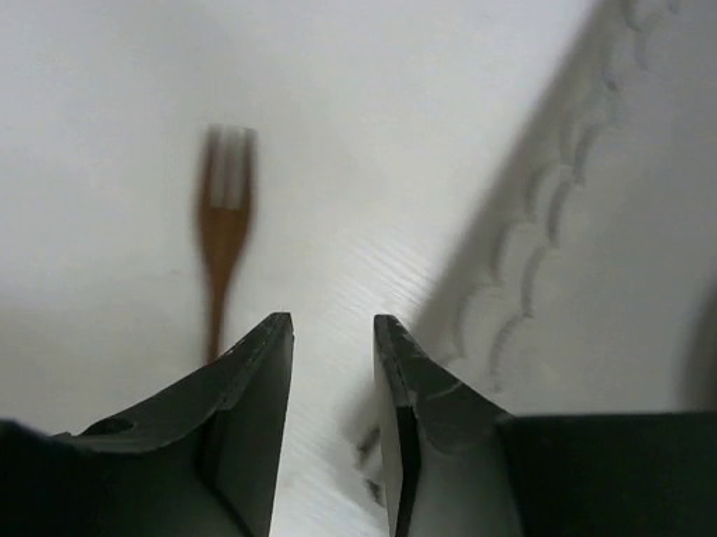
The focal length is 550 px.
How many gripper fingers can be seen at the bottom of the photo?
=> There are two gripper fingers.
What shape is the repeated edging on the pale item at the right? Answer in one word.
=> Scalloped
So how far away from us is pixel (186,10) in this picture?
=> 23.5 cm
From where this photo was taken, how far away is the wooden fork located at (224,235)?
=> 22.6 cm
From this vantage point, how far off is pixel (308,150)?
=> 23.9 cm
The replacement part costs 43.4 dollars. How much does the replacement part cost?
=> The replacement part costs 43.4 dollars.
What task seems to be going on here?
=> The gripper seems to be moving to pick up a fork.
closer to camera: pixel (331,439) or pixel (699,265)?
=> Pixel (331,439)
